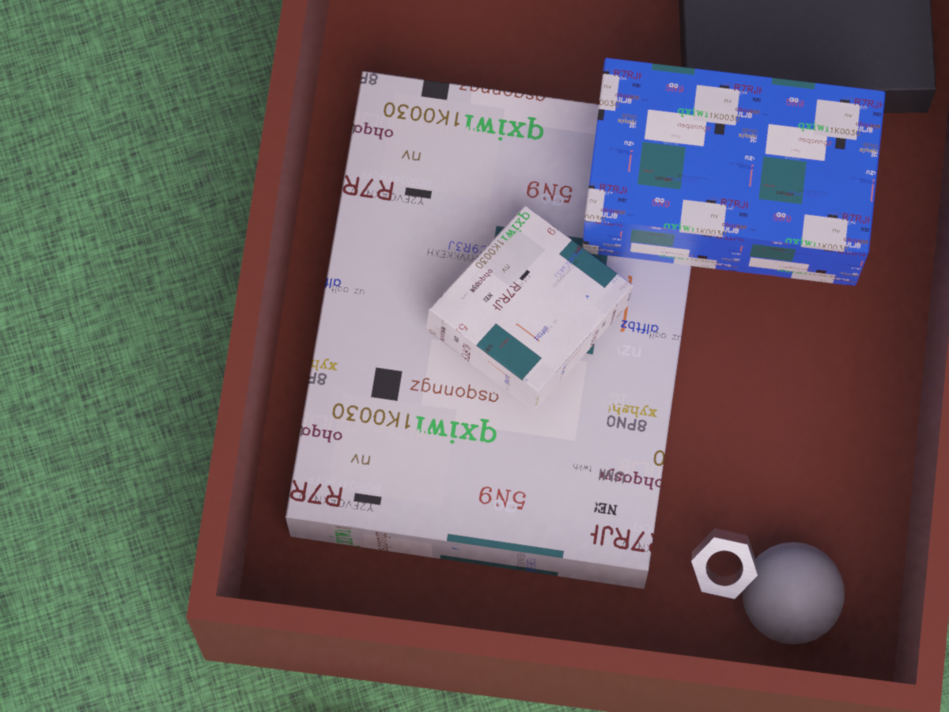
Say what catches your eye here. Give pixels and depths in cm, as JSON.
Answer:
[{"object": "box", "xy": [733, 172], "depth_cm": 179.6}]

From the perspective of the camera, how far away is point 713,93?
1.81 meters

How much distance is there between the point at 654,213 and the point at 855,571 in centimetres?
24.1

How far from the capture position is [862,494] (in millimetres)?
1866

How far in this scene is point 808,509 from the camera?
73.38 inches

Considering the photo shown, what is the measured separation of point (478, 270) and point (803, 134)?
0.20 meters

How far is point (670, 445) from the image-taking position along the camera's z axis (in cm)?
187.5

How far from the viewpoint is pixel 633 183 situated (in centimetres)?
179.5

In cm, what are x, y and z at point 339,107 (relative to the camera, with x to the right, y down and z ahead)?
(-8.0, -14.7, 193.2)

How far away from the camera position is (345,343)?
6.038ft

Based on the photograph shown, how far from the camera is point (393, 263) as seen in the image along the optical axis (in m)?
1.85

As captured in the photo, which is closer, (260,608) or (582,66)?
(260,608)

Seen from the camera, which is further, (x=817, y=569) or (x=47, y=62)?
(x=47, y=62)

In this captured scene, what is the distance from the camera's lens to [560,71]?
1938 mm

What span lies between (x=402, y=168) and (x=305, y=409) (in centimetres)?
15.3

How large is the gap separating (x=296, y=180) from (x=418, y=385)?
0.15 m

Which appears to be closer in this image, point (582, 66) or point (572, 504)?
point (572, 504)

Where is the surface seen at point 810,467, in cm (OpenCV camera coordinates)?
(19.3, 6.4, 187.1)
